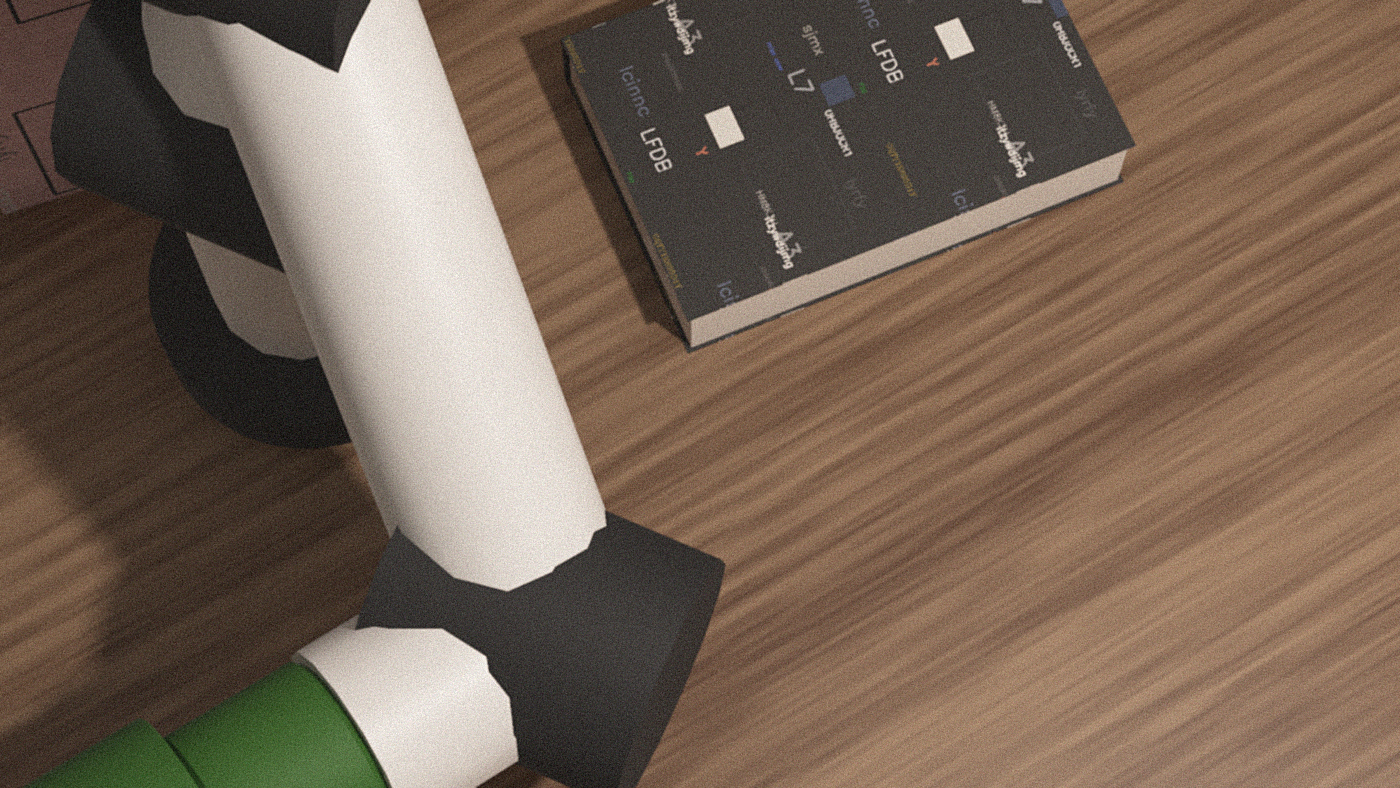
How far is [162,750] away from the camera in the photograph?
87.2cm

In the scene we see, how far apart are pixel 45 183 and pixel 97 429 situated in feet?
0.309

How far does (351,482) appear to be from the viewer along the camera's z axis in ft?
3.536

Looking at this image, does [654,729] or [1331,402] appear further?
[1331,402]

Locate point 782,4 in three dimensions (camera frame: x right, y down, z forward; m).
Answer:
(0.030, -0.144, 1.104)

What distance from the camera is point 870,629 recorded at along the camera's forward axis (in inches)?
41.74

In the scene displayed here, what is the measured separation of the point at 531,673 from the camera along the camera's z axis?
0.897 m

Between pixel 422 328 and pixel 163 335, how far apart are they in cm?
21.7

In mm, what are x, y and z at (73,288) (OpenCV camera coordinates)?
(-231, -39, 1102)

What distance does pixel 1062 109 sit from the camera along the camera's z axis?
109.0 cm

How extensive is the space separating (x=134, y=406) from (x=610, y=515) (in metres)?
0.240

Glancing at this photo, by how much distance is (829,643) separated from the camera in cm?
105.8

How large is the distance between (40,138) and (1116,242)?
0.394 m

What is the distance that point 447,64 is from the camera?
113.3 cm

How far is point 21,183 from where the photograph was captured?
1093 mm

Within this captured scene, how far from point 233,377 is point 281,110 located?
0.716 ft

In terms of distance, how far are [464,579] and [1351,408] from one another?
36.4 centimetres

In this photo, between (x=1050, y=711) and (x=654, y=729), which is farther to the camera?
(x=1050, y=711)

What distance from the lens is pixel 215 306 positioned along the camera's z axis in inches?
41.84

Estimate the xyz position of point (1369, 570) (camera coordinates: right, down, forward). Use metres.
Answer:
(0.239, 0.063, 1.068)

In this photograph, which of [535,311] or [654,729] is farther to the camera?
[535,311]
